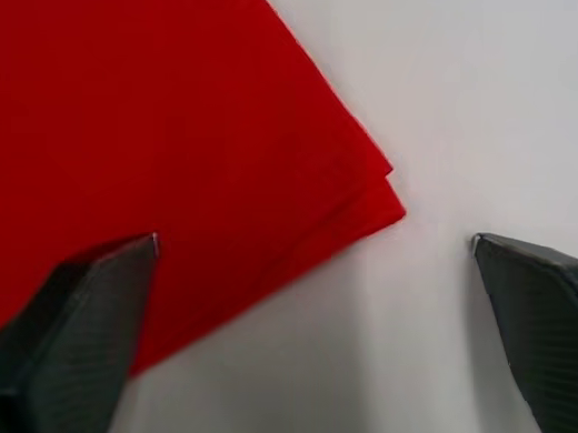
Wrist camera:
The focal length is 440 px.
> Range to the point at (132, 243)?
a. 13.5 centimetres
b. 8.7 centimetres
b
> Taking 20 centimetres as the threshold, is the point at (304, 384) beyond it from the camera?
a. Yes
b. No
b
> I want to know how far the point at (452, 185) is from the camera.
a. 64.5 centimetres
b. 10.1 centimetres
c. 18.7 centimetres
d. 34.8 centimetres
b
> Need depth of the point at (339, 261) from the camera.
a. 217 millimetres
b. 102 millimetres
b
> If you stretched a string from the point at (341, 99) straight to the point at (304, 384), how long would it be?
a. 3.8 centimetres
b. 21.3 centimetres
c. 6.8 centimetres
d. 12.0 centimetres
c
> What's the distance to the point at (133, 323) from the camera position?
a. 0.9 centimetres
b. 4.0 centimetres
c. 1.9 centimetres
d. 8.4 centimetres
d
